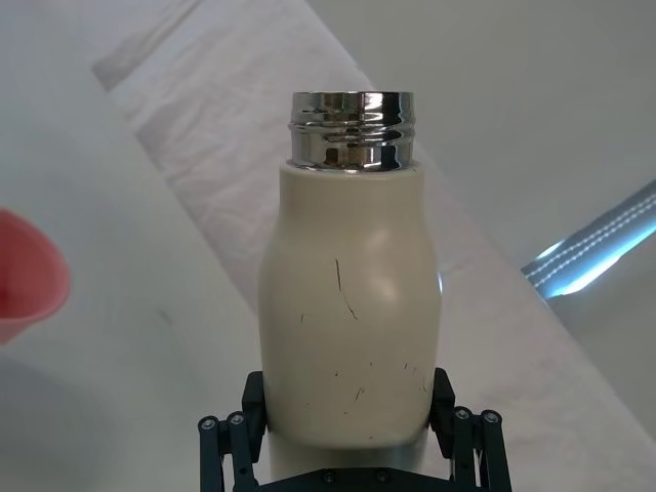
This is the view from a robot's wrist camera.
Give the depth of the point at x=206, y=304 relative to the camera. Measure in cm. 45.3 cm
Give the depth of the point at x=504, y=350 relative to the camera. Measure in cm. 52.4 cm
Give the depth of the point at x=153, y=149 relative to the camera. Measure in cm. 63.7 cm
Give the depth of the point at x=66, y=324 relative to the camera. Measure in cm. 28.5 cm
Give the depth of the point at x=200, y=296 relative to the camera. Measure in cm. 45.2 cm
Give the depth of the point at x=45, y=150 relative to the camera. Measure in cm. 39.2 cm
